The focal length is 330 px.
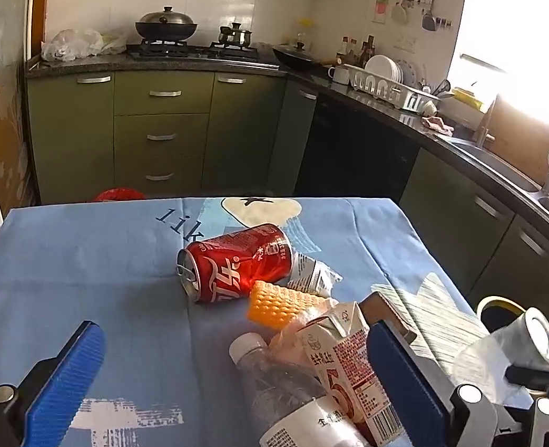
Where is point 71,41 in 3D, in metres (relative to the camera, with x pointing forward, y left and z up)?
(1.193, 0.968, 0.928)

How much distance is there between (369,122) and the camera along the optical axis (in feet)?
3.905

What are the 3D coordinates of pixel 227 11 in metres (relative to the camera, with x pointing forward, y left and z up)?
(1.708, 0.249, 1.328)

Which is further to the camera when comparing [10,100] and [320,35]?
[320,35]

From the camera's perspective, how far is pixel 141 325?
280mm

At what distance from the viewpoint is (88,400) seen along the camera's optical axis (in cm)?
20.3

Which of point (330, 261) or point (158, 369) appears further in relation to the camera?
point (330, 261)

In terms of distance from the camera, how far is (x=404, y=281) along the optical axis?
43.3cm

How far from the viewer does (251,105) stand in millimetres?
1592

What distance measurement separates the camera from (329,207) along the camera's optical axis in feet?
1.679

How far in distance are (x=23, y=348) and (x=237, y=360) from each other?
0.202 meters

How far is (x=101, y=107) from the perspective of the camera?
4.042 ft

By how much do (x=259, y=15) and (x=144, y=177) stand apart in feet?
4.270

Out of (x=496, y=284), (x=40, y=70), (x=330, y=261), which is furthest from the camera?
(x=40, y=70)

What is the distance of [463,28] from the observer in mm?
1200

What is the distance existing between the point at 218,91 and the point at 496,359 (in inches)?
59.55

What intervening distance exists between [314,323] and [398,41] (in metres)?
1.833

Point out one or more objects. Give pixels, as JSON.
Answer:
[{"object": "clear bottle", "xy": [308, 426]}]
